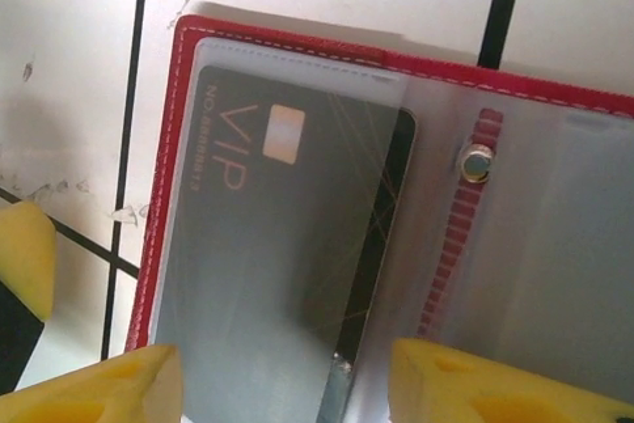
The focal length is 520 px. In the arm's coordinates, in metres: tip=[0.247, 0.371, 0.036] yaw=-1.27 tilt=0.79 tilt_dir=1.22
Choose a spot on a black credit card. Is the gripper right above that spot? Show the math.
Black credit card: at (286, 160)
Spot straight below the gripper: (329, 346)
Offset right in the picture ≈ -0.008 m
Offset up in the picture ≈ 0.038 m
Picture right, in the arm's axes = (cos(yaw), sin(yaw)) = (cos(-1.27), sin(-1.27)) = (0.296, -0.955)
Picture up, in the arm's axes = (-sin(yaw), cos(yaw)) = (0.955, 0.296)
Move = offset right × picture right + offset up × picture up = -0.008 × (0.296, -0.955) + 0.038 × (0.955, 0.296) = (0.034, 0.019) m
Target = tip + move = (0.247, 0.371) + (0.034, 0.019) = (0.281, 0.390) m
Distance to move = √(0.034² + 0.019²) = 0.039 m
Lined up (within 0.02 m)? 0.039 ≥ 0.02, so no
